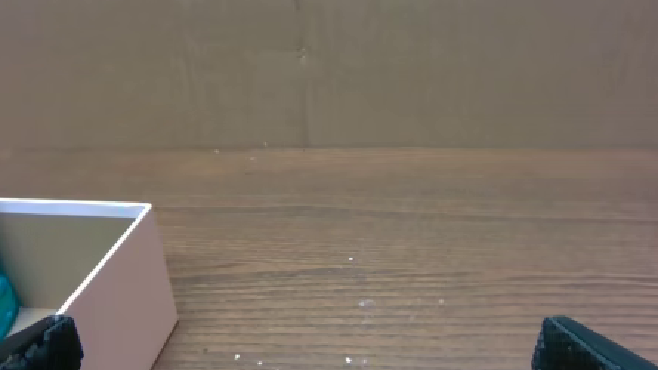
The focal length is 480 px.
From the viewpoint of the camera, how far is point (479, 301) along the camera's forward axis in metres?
0.37

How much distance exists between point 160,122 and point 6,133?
0.25m

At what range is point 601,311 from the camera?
0.36m

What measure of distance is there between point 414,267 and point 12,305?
0.32 metres

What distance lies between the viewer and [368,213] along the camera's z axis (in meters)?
0.49

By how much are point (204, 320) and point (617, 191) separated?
42.5cm

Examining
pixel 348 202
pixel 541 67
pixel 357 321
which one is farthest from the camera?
pixel 541 67

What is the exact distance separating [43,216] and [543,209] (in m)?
0.44

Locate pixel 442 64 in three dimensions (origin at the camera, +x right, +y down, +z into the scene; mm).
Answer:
(133, -142, 569)

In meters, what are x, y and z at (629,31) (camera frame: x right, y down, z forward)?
(0.326, -0.167, 0.533)

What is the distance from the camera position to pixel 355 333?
1.136ft

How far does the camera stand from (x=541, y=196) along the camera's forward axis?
1.651 ft

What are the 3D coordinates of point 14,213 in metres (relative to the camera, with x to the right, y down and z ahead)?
(-0.227, 0.021, 0.331)

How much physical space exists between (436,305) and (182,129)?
0.43 meters

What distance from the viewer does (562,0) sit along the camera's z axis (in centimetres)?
52.4

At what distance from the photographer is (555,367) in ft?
0.30

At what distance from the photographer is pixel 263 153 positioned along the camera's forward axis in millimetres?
630

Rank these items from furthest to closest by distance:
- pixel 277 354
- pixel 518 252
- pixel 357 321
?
pixel 518 252 → pixel 357 321 → pixel 277 354

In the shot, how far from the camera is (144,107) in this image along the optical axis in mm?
632

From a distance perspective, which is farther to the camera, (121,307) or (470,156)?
(470,156)

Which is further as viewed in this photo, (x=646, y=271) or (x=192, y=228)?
(x=192, y=228)

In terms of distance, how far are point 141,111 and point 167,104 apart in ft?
0.14

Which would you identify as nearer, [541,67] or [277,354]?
[277,354]
